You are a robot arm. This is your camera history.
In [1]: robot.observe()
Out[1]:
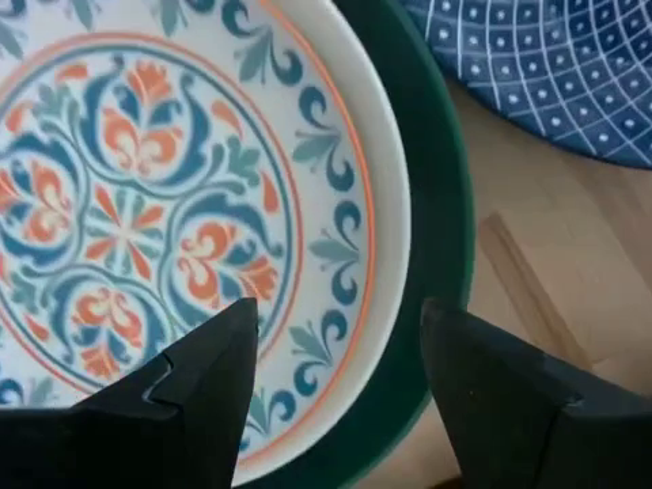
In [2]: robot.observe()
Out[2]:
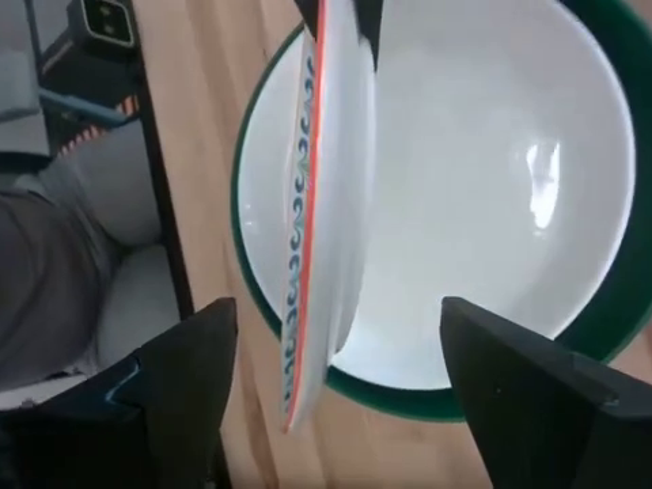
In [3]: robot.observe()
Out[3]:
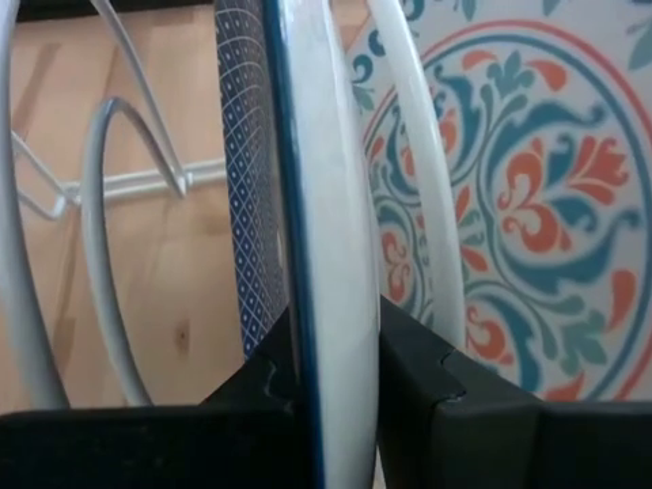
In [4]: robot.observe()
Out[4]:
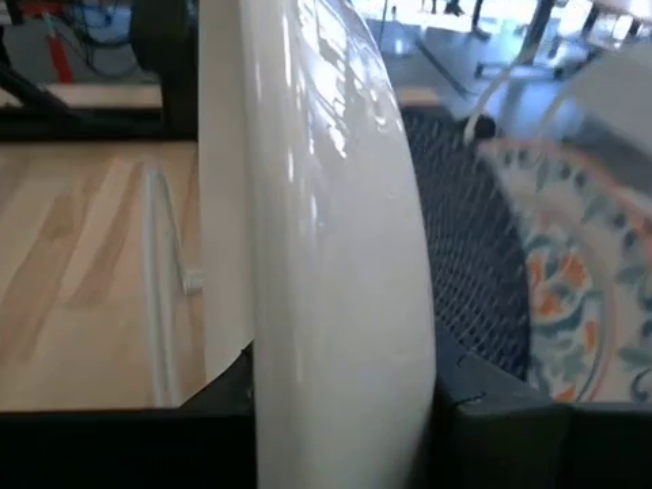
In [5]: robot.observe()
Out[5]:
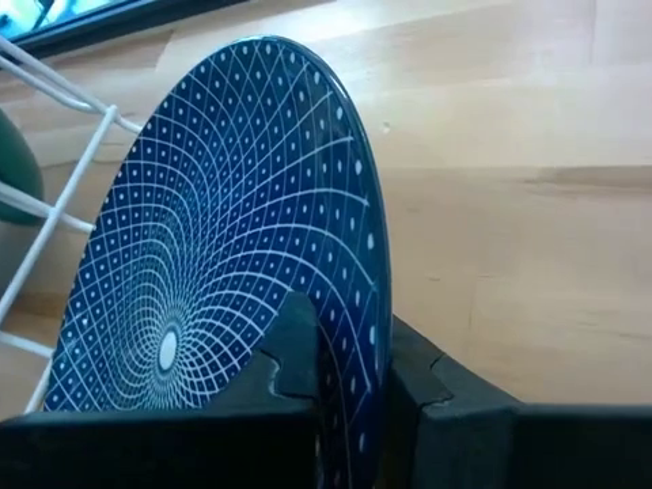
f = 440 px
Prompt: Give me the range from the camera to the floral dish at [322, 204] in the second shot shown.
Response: Approximately 107 millimeters.

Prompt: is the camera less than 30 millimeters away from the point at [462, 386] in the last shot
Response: No

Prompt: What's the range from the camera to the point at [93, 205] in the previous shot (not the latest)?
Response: 460 millimeters.

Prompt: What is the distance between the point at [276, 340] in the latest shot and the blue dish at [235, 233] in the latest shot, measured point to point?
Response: 72 millimeters

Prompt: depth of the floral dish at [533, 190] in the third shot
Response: Its depth is about 127 millimeters.

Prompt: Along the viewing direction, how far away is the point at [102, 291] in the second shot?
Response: That's 717 millimeters.

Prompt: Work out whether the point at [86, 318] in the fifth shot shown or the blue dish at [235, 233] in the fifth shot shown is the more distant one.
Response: I'd go with the point at [86, 318] in the fifth shot shown.

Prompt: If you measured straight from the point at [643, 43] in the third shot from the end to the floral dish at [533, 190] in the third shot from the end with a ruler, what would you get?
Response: ~42 millimeters

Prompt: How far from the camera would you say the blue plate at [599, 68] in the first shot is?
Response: Roughly 147 millimeters.

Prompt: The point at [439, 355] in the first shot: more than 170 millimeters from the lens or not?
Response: No

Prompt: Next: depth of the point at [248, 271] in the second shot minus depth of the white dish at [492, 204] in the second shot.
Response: By about 64 millimeters.

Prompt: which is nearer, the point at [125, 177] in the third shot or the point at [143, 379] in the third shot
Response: Looks like the point at [143, 379] in the third shot.

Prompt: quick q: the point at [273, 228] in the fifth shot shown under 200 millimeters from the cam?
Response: Yes

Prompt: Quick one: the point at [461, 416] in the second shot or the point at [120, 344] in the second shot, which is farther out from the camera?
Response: The point at [120, 344] in the second shot is deeper.

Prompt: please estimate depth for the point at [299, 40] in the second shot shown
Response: About 274 millimeters.

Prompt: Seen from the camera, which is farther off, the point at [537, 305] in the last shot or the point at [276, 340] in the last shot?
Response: the point at [537, 305] in the last shot

